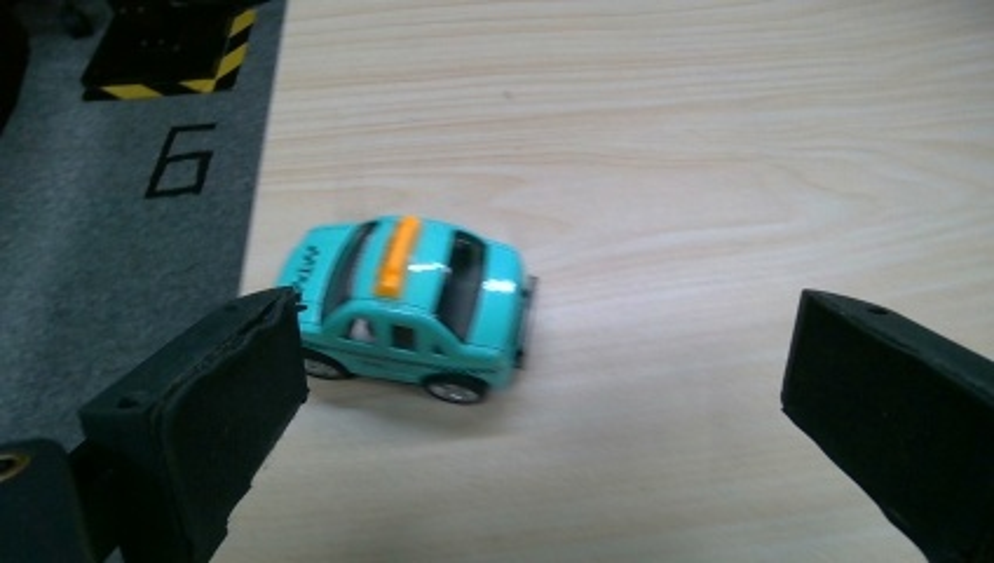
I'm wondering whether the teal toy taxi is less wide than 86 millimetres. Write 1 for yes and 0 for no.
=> 1
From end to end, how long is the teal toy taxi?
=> 62 millimetres.
